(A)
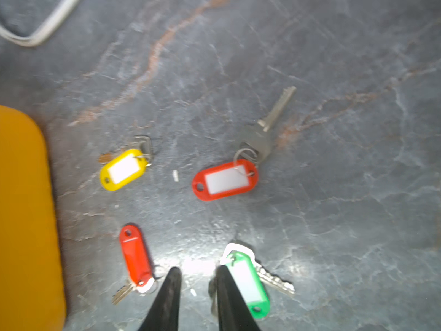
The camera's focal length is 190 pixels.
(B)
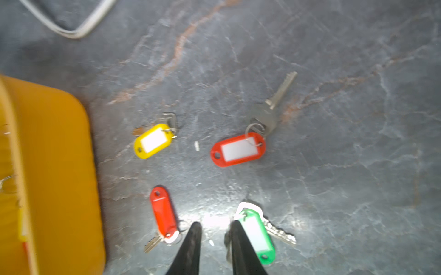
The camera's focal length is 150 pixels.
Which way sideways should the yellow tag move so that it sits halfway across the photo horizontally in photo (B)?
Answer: right
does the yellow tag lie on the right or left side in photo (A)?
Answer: left
